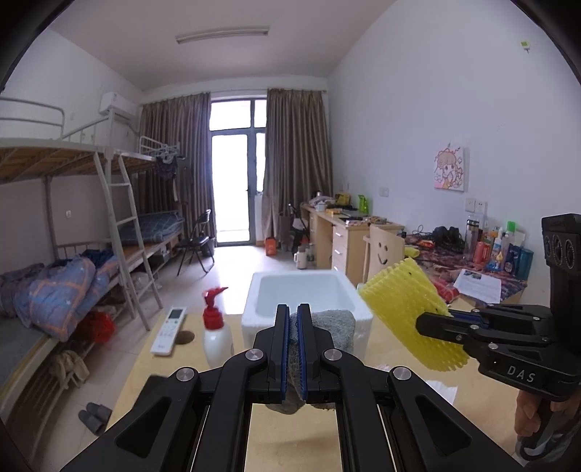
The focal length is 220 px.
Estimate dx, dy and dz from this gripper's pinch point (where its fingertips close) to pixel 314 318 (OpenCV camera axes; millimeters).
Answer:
(14, 6, 4)

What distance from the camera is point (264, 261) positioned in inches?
121.44

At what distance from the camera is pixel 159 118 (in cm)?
282.5

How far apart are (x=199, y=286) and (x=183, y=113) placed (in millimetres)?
2881

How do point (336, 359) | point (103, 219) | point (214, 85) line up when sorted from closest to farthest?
1. point (336, 359)
2. point (103, 219)
3. point (214, 85)

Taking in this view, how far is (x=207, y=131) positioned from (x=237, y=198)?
50.62 inches

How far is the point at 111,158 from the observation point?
1236 mm

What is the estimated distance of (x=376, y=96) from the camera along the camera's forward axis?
6.100 ft

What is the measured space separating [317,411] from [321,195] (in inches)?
120.76

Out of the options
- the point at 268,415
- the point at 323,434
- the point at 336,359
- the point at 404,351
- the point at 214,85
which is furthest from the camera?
the point at 214,85

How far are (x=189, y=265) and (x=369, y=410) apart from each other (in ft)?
10.490

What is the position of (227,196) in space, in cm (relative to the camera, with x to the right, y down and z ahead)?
(-110.6, -96.2, 360.5)

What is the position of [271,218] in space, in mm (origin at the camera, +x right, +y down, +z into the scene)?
(-348, -571, 3623)

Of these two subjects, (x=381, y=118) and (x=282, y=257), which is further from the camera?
(x=282, y=257)

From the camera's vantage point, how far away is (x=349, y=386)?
0.063m

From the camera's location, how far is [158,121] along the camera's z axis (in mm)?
2832

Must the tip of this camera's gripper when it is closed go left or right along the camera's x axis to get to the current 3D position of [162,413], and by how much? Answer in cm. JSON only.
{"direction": "left", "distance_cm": 4.1}

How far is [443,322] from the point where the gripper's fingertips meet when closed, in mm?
113

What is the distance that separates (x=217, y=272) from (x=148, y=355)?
2438 millimetres

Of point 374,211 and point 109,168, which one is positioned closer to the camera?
point 109,168

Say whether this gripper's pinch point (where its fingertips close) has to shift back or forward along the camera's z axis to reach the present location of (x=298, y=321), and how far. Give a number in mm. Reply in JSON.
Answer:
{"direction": "back", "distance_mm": 23}

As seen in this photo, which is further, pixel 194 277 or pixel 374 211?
pixel 194 277

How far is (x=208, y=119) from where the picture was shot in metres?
3.040

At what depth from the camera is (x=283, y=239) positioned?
3444mm

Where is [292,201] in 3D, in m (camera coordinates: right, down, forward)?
(-0.004, -0.835, 3.586)

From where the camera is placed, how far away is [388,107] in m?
1.720

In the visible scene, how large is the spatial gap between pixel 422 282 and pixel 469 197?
1395 millimetres
